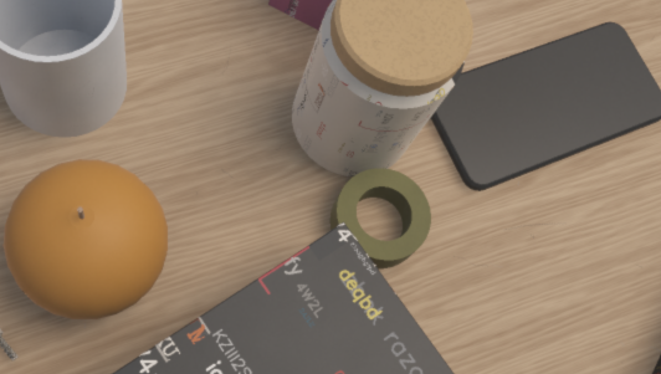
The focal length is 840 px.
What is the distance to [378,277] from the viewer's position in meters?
0.41

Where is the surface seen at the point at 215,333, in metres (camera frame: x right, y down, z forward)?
(-0.053, 0.068, 0.384)

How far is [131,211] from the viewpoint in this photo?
15.31 inches

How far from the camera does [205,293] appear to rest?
45.2 centimetres

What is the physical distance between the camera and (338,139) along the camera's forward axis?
0.45 metres

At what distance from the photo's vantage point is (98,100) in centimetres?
44.2

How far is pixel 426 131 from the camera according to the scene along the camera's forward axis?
1.685ft

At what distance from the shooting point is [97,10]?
45.6cm

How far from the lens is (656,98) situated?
0.55 meters

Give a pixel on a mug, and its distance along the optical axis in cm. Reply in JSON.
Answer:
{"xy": [45, 19], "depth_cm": 46.9}

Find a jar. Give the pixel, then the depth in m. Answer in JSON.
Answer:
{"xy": [380, 66], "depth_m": 0.385}
